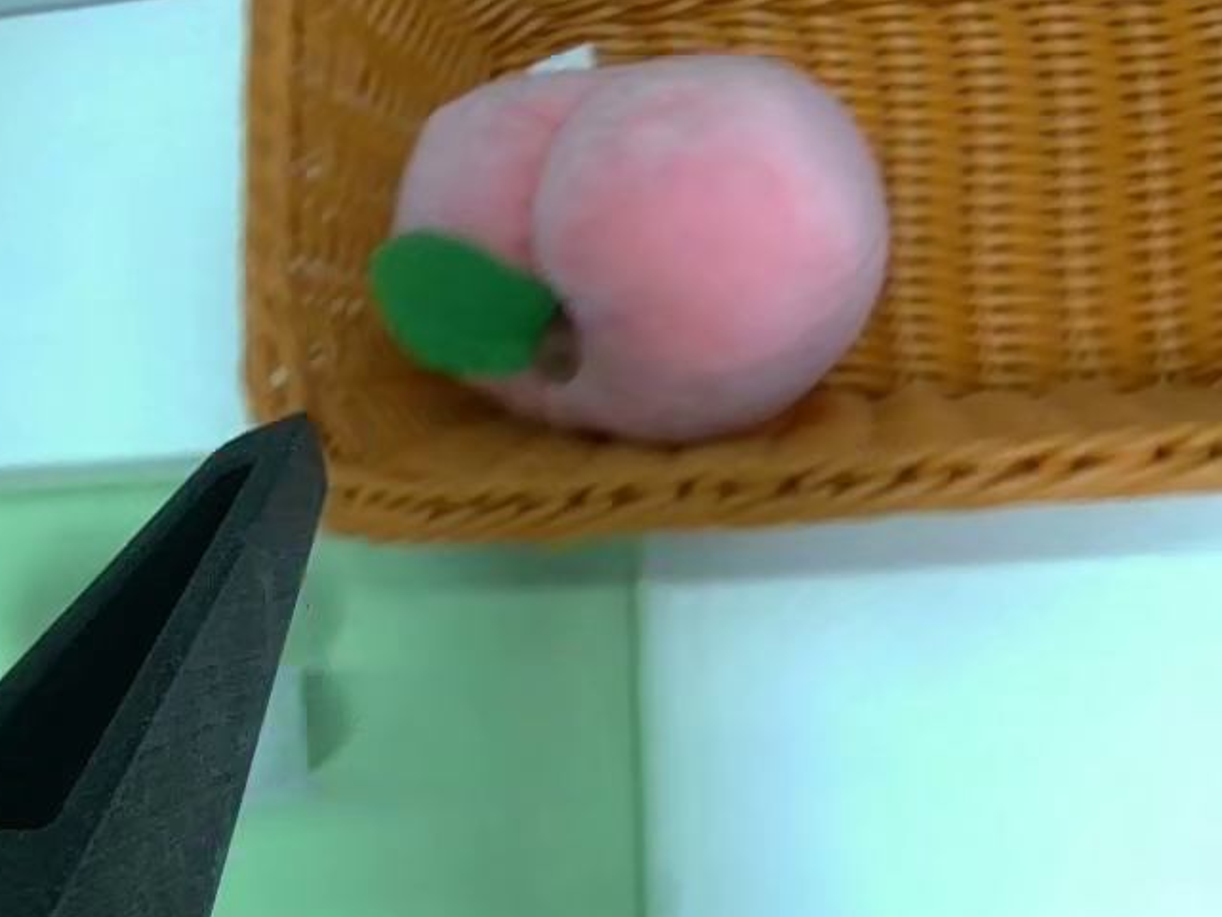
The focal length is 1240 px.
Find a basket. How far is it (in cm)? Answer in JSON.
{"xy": [1169, 33], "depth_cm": 35.2}
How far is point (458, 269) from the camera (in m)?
0.274
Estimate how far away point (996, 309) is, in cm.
35.3
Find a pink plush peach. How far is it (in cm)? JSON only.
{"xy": [635, 252], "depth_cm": 25.9}
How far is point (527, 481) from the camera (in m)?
0.285
